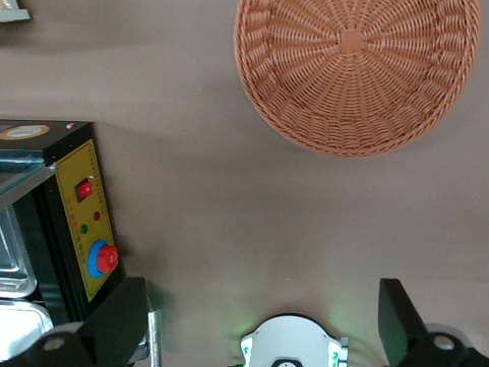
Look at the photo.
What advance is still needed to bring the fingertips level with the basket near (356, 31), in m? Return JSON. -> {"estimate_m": 0.373}
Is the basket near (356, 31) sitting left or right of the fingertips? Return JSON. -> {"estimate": "right"}
